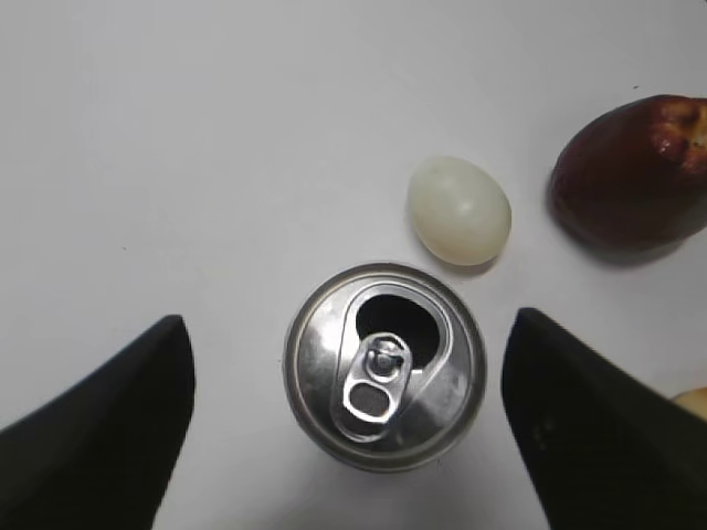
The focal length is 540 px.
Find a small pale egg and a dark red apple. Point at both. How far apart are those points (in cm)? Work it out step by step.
Small pale egg: pixel (458, 211), depth ≈ 22.8 cm
Dark red apple: pixel (632, 170), depth ≈ 21.1 cm
Difference across the image ≈ 6.5 cm
Depth difference = 22.8 - 21.1 = 1.7 cm
Straight-line distance = √(difference across the image² + depth difference²) = √(6.5² + 1.7²) = 6.7 cm
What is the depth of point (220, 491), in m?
0.248
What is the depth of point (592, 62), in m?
0.282
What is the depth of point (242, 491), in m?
0.248
